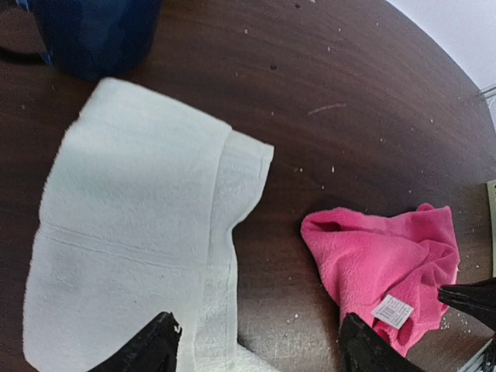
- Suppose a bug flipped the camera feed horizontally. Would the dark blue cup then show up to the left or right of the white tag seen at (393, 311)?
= right
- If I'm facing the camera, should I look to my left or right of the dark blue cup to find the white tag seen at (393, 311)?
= left
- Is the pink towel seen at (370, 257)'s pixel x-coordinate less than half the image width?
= no
